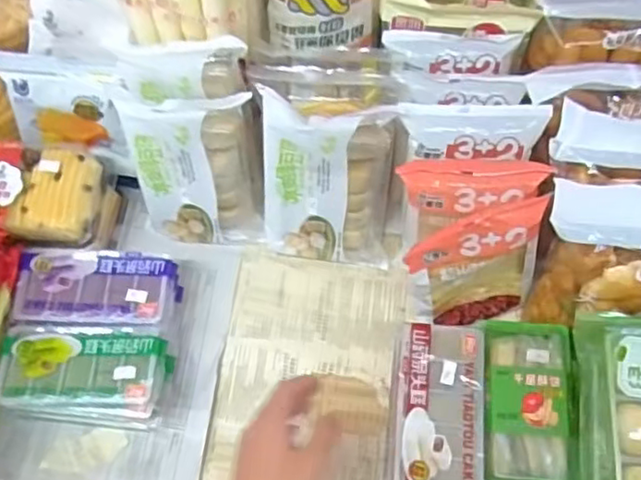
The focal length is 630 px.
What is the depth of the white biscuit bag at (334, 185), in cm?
66.0
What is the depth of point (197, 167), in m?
0.64
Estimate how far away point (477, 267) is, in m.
0.60
